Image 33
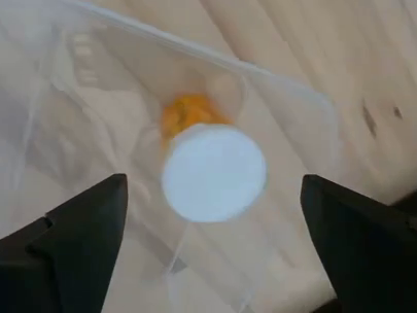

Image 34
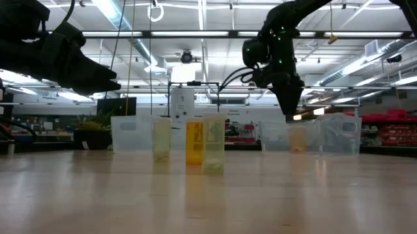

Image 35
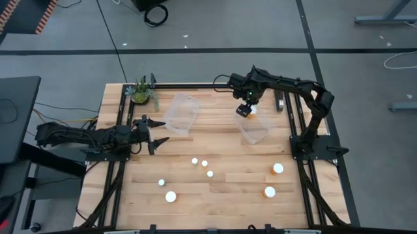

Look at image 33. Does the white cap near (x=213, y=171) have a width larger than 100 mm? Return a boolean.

False

